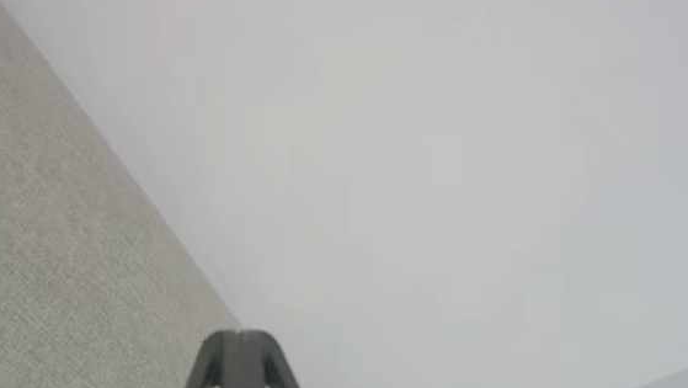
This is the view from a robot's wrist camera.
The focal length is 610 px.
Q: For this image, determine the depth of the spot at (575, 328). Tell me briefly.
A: Approximately 80.2 centimeters.
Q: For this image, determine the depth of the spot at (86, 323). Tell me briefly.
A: Approximately 27.6 centimeters.
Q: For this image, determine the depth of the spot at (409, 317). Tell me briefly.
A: Approximately 77.5 centimeters.
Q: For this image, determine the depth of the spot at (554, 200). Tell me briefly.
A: Approximately 71.6 centimeters.
